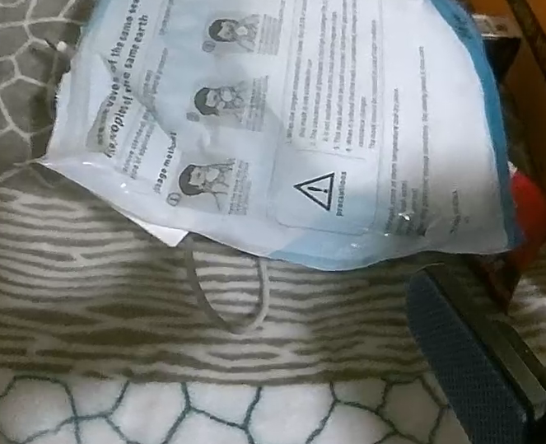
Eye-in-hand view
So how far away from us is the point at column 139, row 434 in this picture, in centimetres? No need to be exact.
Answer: 18 centimeters
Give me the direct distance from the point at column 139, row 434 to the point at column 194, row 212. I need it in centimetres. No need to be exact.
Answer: 9 centimeters
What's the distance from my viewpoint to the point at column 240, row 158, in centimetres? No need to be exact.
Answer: 20 centimeters
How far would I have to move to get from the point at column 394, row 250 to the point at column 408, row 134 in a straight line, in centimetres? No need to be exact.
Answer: 5 centimeters
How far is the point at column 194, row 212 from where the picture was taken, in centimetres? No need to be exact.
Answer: 19 centimeters
